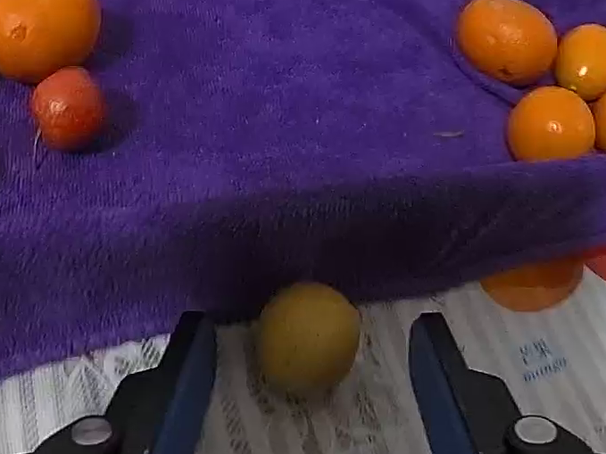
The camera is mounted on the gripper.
the purple towel depth (from camera) - 189 mm
the small yellow-green fruit at (308,350) physical width - 23 mm
farther from viewpoint the small red fruit at (67,108) vs the small yellow-green fruit at (308,350) - The small red fruit
line length the purple towel at (250,68) to the small yellow-green fruit at (308,350) - 110 mm
